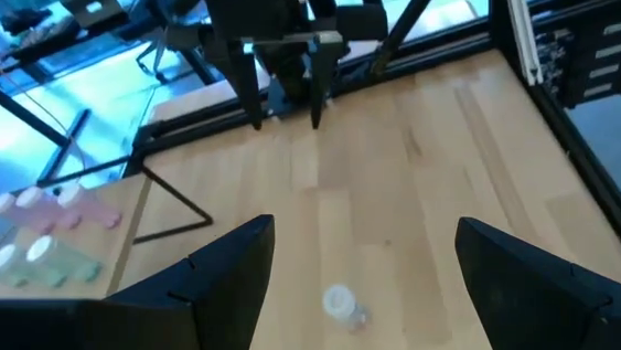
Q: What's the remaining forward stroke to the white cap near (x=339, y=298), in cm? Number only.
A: 21.2
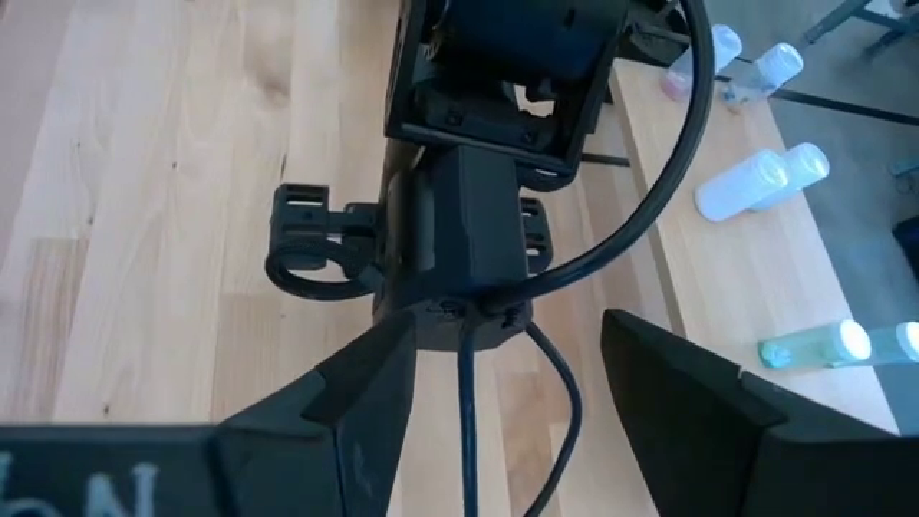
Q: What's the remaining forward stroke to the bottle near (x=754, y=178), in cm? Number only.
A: 24.9
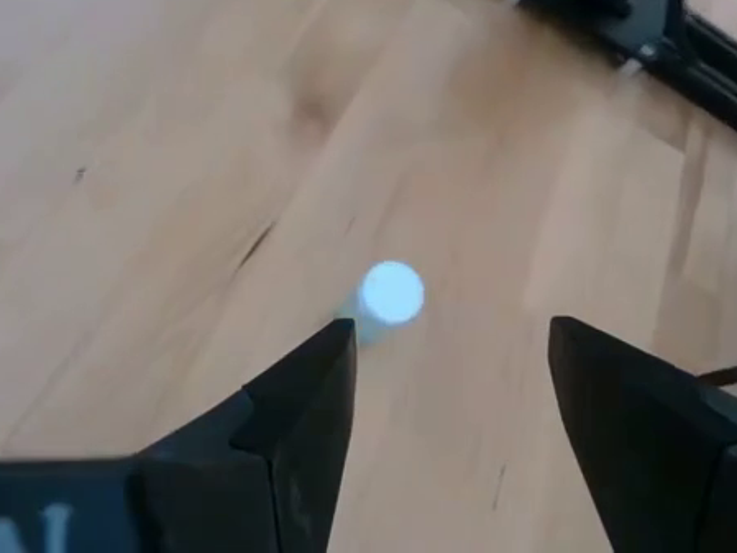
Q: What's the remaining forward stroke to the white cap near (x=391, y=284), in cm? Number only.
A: 11.1
